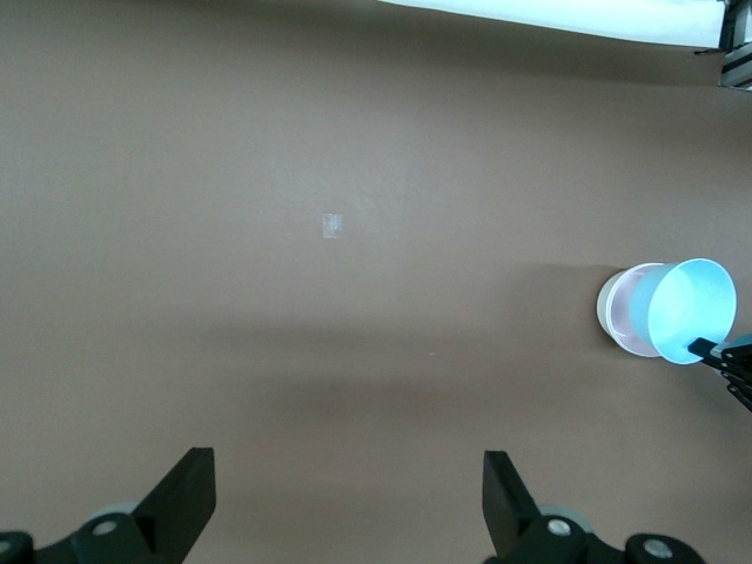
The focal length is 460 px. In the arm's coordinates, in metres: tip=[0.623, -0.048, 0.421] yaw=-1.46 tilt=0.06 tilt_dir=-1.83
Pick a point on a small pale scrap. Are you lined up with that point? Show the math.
Small pale scrap: at (330, 220)
Going straight down, the gripper lands at: (352, 298)
Offset right in the image ≈ -0.025 m
Offset up in the image ≈ 0.101 m
Image right, in the arm's axes = (cos(yaw), sin(yaw)) = (cos(-1.46), sin(-1.46)) = (0.111, -0.994)
Image up, in the arm's axes = (-sin(yaw), cos(yaw)) = (0.994, 0.111)
Move = offset right × image right + offset up × image up = -0.025 × (0.111, -0.994) + 0.101 × (0.994, 0.111) = (0.098, 0.036) m
New position = tip + move = (0.623, -0.048) + (0.098, 0.036) = (0.721, -0.012) m
Length of the move = √(0.098² + 0.036²) = 0.104 m
Lined up (within 0.02 m)? 0.104 ≥ 0.02, so no
